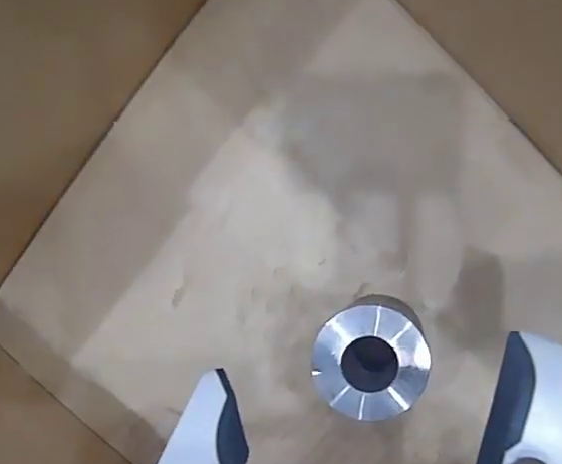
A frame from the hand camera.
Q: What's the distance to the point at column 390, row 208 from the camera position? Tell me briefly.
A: 0.20 m, roughly.
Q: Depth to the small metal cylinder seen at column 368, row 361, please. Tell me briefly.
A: Close to 0.16 m.
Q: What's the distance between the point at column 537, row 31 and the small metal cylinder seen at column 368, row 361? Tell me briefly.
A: Roughly 0.11 m.
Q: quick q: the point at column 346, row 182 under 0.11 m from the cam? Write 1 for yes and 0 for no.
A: 0
